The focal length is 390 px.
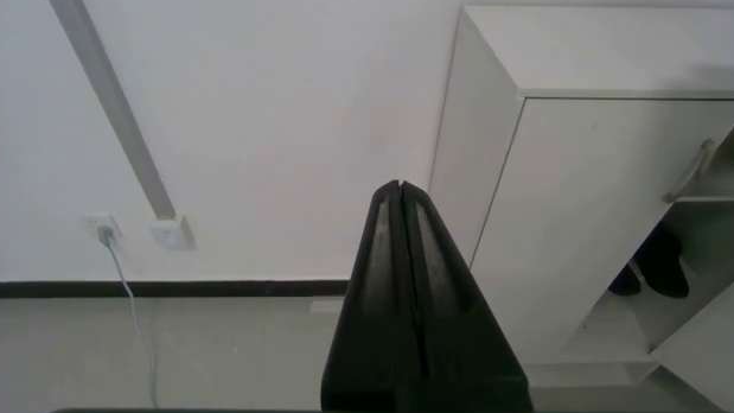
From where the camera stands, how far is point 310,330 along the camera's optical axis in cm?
91.7

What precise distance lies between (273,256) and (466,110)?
1.820 ft

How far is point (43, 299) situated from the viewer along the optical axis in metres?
0.96

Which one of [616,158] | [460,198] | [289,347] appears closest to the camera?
[616,158]

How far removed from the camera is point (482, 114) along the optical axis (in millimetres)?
443

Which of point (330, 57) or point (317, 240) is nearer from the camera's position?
point (330, 57)

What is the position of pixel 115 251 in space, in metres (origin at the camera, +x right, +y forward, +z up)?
(-0.554, 0.850, -0.098)

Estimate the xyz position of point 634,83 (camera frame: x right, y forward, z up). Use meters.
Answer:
(0.237, 0.339, 0.109)

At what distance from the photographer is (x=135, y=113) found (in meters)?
0.62

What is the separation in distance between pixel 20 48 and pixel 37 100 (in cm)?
8.3

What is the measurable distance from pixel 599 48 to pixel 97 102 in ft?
2.27

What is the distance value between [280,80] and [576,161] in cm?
42.2

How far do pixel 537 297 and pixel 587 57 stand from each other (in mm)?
334

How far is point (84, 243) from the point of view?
2.738ft

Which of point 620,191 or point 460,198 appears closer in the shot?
point 620,191

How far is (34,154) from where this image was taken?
0.67 metres

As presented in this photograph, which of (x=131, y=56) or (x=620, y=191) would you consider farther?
(x=131, y=56)

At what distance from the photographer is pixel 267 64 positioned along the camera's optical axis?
571mm

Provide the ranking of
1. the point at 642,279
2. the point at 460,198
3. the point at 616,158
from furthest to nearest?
the point at 642,279 > the point at 460,198 > the point at 616,158

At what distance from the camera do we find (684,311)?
0.70m

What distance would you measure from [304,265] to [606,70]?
0.70 m

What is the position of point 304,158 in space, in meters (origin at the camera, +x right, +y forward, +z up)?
(-0.111, 0.689, 0.085)

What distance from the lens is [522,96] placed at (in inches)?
13.69
